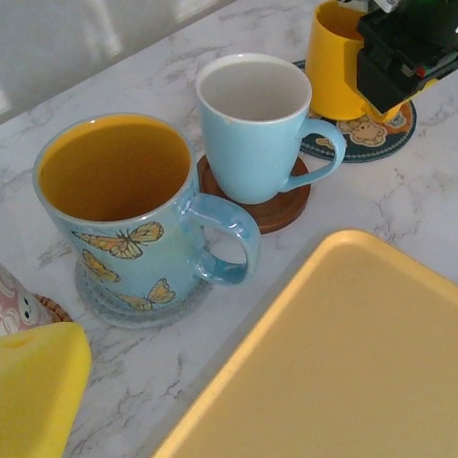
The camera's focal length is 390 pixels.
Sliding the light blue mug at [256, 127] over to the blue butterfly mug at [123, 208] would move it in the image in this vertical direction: down.
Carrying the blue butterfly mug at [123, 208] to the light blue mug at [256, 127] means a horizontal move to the right in the frame.
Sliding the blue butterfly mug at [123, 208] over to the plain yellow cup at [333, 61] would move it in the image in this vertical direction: up.
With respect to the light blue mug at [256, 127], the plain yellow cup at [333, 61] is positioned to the right in the frame.
